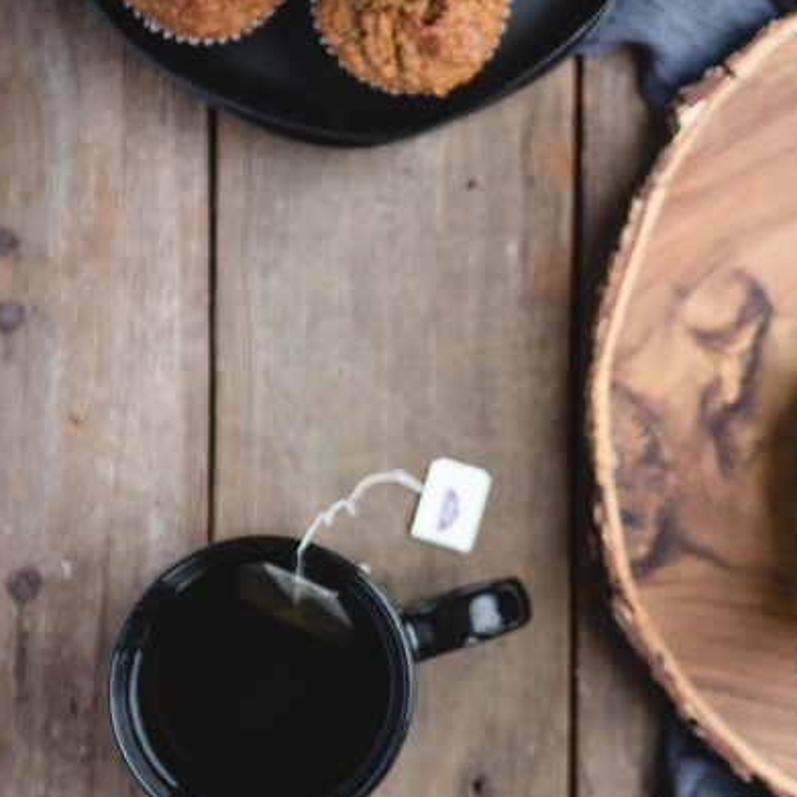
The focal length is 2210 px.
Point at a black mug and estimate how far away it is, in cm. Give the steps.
Location: (278, 683)
Opposite edges: (119, 740), (526, 594)
Span in the image = √((526 - 119)² + (740 - 594)²) = 432 px
Real span ≈ 12.7 cm
Depth = focal length × real span / span in the image = 2210 × 12.7 / 432 = 65.0 cm
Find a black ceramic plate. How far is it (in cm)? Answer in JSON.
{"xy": [288, 43], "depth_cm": 66.2}
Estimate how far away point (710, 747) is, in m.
0.671
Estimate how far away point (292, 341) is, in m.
0.699
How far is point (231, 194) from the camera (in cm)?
69.8
